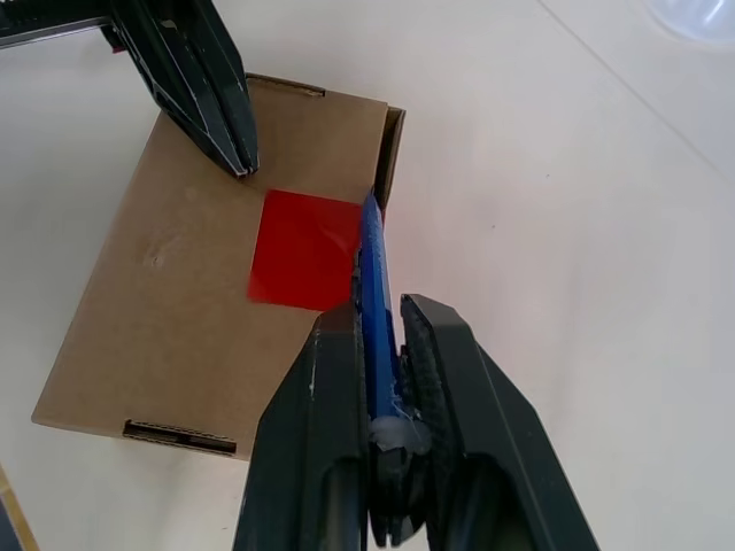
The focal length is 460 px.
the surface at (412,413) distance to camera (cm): 6.8
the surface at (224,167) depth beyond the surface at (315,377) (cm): 8.2
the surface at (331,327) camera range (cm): 7.5
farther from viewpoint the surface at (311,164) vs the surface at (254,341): surface at (311,164)
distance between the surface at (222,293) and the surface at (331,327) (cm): 6.8
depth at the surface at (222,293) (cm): 13.3
